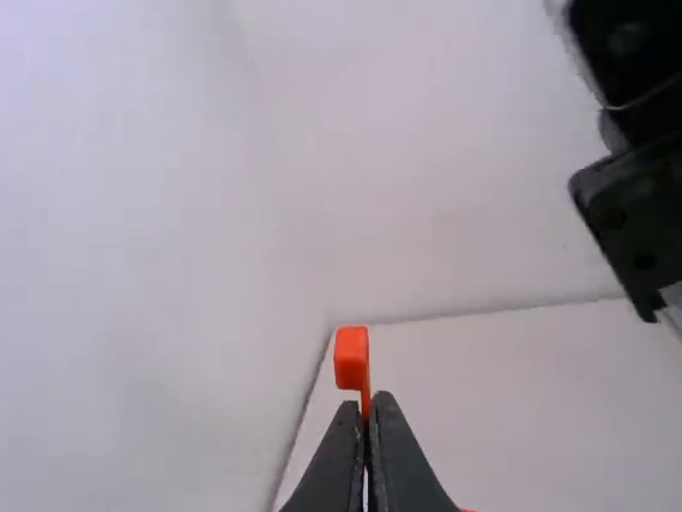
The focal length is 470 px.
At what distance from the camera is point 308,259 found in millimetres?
1019

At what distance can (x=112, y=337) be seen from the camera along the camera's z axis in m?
0.46

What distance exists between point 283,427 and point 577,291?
0.65 m

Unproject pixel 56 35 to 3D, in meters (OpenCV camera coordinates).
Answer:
(-0.268, -0.208, 0.450)

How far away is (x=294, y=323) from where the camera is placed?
89.7 cm

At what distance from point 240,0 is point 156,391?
2.228 ft

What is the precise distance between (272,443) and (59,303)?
439 millimetres

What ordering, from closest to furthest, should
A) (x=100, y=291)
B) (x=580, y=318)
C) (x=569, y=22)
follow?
(x=569, y=22) < (x=100, y=291) < (x=580, y=318)

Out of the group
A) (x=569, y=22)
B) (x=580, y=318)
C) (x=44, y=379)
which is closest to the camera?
(x=569, y=22)

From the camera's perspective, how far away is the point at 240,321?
70.2 cm

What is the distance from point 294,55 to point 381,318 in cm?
58.3

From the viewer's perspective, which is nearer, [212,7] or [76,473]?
[76,473]

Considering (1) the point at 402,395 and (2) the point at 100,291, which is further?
(1) the point at 402,395

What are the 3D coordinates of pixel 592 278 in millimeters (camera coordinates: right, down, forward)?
(519, 47, 936)

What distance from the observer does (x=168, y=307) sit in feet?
1.80

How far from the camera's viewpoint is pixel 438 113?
0.85m

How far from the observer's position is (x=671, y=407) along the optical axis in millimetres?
669

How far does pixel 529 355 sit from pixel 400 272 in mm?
310

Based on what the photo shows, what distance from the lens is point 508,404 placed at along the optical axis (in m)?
0.75

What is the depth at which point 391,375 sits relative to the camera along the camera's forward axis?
2.939ft

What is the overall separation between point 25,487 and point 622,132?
45.0 centimetres

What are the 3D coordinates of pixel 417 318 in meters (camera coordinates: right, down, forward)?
(0.174, 0.141, 1.057)

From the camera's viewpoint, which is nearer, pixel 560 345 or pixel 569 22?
pixel 569 22
